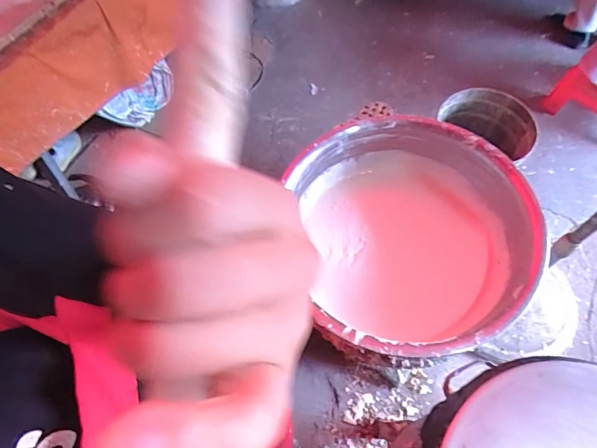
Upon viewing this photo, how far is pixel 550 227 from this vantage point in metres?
1.670

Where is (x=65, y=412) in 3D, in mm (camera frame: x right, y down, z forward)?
(-133, 107, 223)

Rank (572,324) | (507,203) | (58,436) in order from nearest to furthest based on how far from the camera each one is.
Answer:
1. (58,436)
2. (507,203)
3. (572,324)

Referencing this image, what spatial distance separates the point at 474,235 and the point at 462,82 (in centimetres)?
159.0

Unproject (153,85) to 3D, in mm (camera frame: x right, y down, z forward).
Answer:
(-724, -691, 1960)

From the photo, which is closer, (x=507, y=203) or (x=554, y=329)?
(x=507, y=203)

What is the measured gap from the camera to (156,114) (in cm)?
183.6

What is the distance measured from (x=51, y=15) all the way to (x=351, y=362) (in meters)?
1.315

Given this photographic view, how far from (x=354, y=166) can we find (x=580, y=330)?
3.553 feet

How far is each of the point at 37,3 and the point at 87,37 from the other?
0.121m

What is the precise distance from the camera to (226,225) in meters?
0.094

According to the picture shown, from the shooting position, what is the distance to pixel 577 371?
0.516 metres

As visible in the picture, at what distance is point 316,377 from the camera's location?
52.84 inches

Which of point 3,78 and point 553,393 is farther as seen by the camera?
point 3,78

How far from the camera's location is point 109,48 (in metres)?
1.105

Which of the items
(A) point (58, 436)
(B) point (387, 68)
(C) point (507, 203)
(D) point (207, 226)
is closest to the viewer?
(D) point (207, 226)

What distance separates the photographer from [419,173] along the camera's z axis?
958 millimetres

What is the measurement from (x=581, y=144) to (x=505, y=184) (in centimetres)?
139.9

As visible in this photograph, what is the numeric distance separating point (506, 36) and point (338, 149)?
2.166 m

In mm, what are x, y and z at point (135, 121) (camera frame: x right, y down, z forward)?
(-757, -479, 1823)

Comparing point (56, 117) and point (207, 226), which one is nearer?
point (207, 226)

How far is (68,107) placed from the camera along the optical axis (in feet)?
3.472

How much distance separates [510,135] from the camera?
4.514 ft
